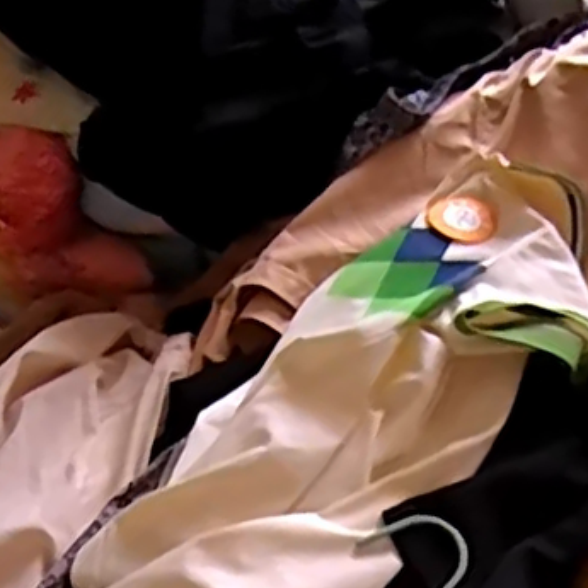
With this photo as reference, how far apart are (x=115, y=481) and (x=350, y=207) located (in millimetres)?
288

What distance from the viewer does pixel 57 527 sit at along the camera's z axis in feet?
2.180

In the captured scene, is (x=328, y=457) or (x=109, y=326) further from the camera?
(x=109, y=326)

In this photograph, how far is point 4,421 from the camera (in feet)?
2.423

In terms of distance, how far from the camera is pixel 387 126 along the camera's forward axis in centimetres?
81.1

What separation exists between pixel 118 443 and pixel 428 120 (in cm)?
36.8

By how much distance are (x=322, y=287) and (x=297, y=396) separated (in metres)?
0.120

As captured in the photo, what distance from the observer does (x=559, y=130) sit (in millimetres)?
806

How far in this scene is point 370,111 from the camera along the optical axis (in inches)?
32.14

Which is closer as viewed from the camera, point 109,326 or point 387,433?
point 387,433

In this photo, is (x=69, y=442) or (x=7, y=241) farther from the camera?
(x=7, y=241)

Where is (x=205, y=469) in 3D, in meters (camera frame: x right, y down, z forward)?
(-0.058, 0.115, 0.640)

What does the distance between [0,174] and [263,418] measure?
1.384 ft

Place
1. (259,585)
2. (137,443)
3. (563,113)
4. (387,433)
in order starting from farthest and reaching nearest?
(563,113), (137,443), (387,433), (259,585)

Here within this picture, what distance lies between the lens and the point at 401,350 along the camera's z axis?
0.666m

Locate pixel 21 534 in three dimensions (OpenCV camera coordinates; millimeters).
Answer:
(-185, 163, 659)

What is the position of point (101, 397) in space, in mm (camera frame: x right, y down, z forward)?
(-152, 82, 767)

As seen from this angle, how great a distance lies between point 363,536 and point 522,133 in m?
0.385

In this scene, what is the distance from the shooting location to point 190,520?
2.073 feet

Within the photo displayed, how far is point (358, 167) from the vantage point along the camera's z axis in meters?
0.812

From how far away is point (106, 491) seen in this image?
2.287ft

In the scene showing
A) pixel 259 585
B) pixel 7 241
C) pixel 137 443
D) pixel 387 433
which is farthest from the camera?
pixel 7 241

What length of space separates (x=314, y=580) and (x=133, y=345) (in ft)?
1.028
